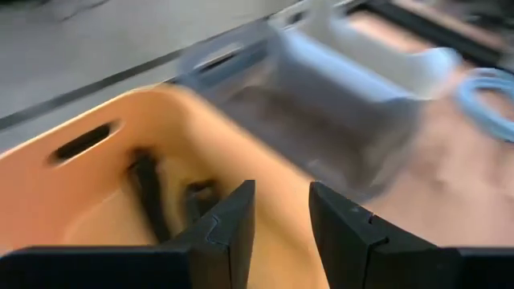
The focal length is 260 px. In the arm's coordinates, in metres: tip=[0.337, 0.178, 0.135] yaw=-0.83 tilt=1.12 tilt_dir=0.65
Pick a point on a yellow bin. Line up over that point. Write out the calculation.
Yellow bin: at (68, 204)
Where the gripper would land: (244, 282)
Error right in the image: about -0.136 m
Error up in the image: about 0.041 m
Image right, in the arm's axes = (cos(yaw), sin(yaw)) = (cos(-0.83), sin(-0.83)) = (0.675, -0.738)
Image up, in the arm's axes = (-sin(yaw), cos(yaw)) = (0.738, 0.675)
Move = error right * image right + error up * image up = -0.136 * (0.675, -0.738) + 0.041 * (0.738, 0.675) = (-0.062, 0.128) m
Target = tip + move = (0.337, 0.178) + (-0.062, 0.128) = (0.275, 0.306) m
Distance to move = sqrt((-0.062)^2 + 0.128^2) = 0.142 m
Lined up before moving (within 0.02 m)? 0.142 >= 0.02, so no
